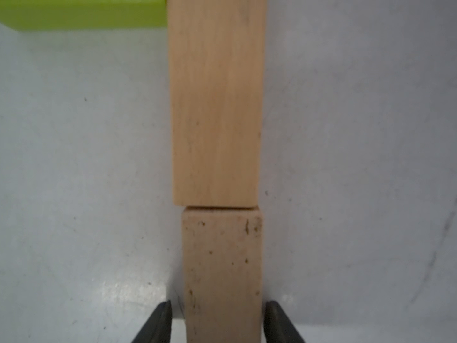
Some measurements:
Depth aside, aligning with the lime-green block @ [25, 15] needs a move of 6.4 cm to the left and 10.5 cm up.
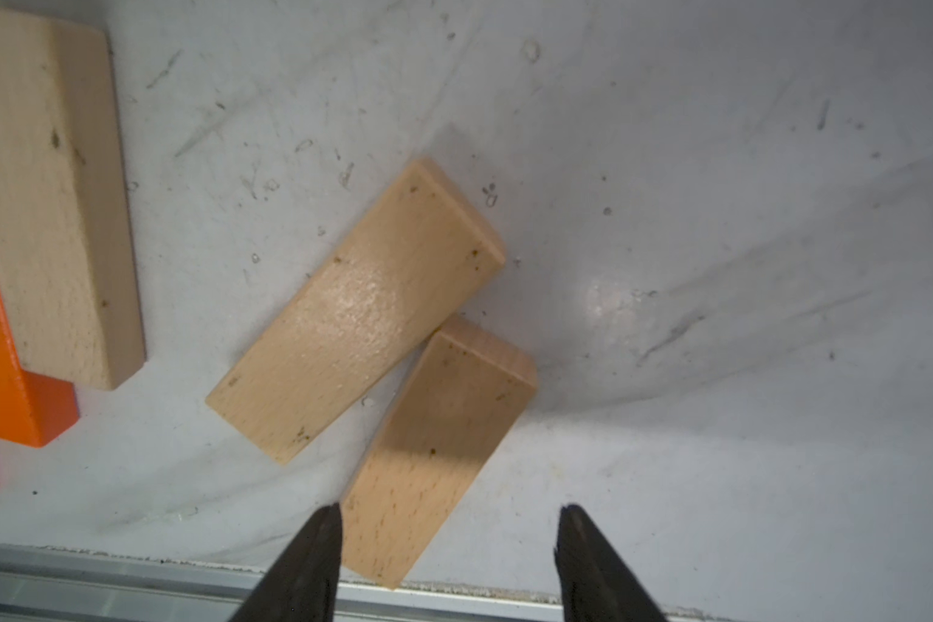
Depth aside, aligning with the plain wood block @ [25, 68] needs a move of 9.1 cm to the left and 8.9 cm up.
